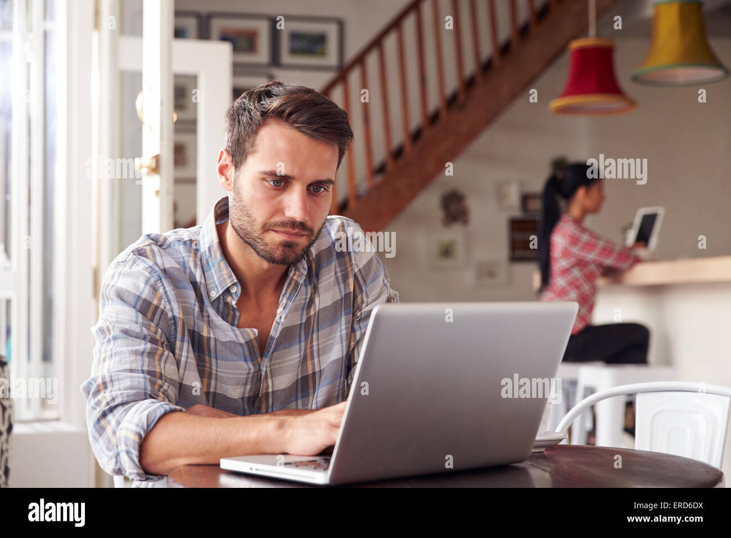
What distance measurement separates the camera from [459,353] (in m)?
0.85

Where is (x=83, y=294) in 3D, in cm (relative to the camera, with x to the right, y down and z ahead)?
(-101, 9, 280)

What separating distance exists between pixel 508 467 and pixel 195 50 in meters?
2.69

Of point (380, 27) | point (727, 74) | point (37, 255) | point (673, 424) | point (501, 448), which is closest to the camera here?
point (501, 448)

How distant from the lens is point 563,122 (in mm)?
6676

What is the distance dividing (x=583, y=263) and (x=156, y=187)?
2.32m

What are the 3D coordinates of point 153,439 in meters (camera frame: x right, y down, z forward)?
(-0.28, 0.22, 1.01)

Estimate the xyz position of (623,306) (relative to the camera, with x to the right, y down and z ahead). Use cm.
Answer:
(134, 20, 404)

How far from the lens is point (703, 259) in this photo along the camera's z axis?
2.94 m

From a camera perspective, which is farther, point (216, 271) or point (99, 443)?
point (216, 271)

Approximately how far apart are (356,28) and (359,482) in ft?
19.9

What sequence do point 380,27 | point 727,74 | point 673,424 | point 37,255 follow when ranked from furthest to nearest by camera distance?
point 380,27, point 727,74, point 37,255, point 673,424

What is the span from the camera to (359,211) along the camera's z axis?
5.19m

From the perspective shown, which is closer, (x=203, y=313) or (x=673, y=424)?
(x=203, y=313)

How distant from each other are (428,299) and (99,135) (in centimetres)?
401

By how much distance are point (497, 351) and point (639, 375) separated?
2.50m

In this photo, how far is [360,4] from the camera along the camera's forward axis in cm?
652

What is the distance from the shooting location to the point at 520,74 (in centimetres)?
564

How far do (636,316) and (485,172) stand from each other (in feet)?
9.66

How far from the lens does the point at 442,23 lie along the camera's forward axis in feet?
21.8

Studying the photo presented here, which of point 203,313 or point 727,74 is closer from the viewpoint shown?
point 203,313

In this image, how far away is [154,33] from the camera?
6.59 ft

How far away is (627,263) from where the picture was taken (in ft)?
11.6
